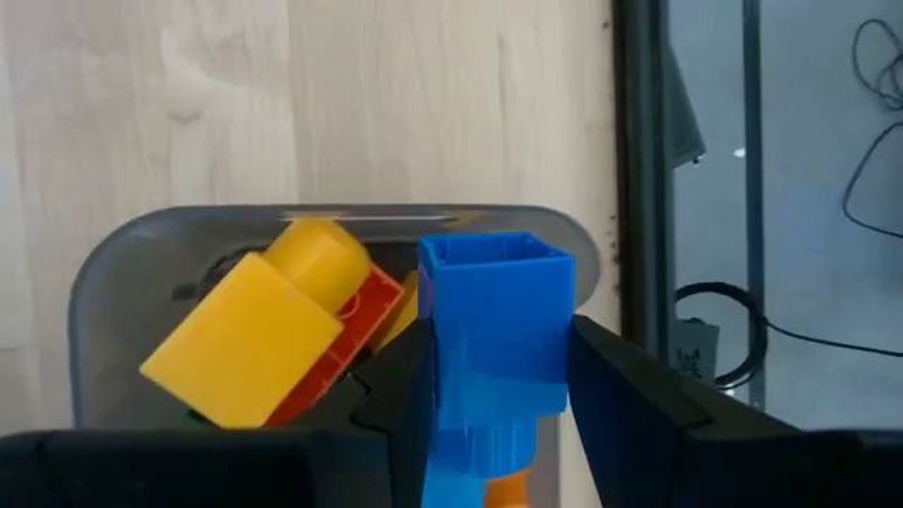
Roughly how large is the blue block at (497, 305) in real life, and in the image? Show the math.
Real size ≈ 4.5 cm
Opposite edges: (497, 233), (497, 421)
Size in the image = 421 - 233 = 188 px
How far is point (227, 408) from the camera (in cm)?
11.0
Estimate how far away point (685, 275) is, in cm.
129.5
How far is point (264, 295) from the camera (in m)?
0.114
